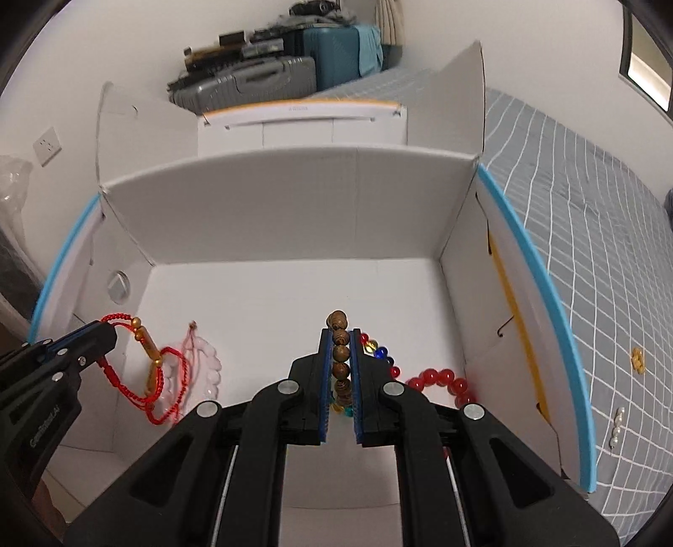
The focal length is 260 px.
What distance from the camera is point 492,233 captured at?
0.503ft

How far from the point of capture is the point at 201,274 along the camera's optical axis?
0.24 meters

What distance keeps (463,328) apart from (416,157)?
0.14 meters

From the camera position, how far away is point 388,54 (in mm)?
867

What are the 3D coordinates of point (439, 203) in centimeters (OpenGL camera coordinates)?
(7.9, 5.9, -19.9)

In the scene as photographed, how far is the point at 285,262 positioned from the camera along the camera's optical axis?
0.828ft

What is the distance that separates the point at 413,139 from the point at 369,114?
8.3 cm

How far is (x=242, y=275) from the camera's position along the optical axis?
0.24 metres

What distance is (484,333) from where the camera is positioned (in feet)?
0.55

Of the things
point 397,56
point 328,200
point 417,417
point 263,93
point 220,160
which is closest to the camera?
point 417,417

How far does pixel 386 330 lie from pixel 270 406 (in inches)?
6.14

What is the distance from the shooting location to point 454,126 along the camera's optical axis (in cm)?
19.9

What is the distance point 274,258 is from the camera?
0.819 ft

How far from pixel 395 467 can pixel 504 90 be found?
4.040 feet

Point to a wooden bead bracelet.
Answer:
(340, 354)

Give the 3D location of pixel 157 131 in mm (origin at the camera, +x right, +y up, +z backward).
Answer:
(-239, 183, -228)

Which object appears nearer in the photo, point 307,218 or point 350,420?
point 350,420

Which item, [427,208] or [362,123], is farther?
[362,123]
